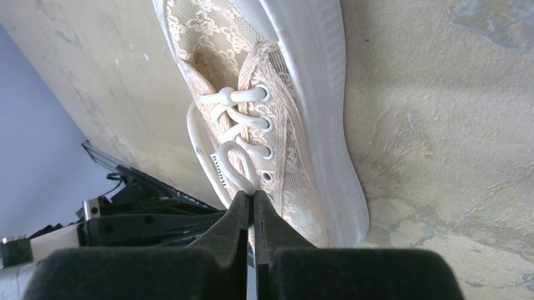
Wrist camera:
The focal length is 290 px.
- Determine if the end effector, advanced 83 mm along its pointing direction, would still be short of the sole at (311,38). Reply YES or NO.
- NO
- Determine if the end effector, advanced 20 mm along its pointing direction, would still be short of the shoe at (258,48). Reply YES or NO.
- YES
- What left-right shift would put the TCP in line with the sole at (311,38)?
- 26 mm to the right
